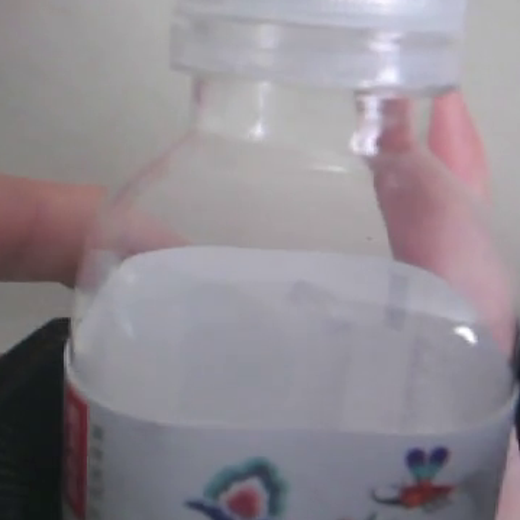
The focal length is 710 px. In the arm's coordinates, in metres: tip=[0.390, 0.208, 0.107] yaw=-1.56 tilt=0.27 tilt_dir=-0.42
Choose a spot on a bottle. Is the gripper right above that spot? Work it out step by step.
Bottle: pixel (288, 378)
Where the gripper would land: (313, 373)
Gap right in the picture ≈ -0.008 m
Gap up in the picture ≈ 0.012 m
Picture right, in the arm's axes = (cos(yaw), sin(yaw)) = (cos(-1.56), sin(-1.56)) = (0.011, -1.000)
Picture up, in the arm's axes = (-sin(yaw), cos(yaw)) = (1.000, 0.011)
Move = gap right × picture right + gap up × picture up = -0.008 × (0.011, -1.000) + 0.012 × (1.000, 0.011) = (0.012, 0.008) m
Target = tip + move = (0.390, 0.208) + (0.012, 0.008) = (0.402, 0.216) m
Distance to move = √(0.012² + 0.008²) = 0.014 m
Lined up (within 0.02 m)? 0.014 < 0.02, so yes
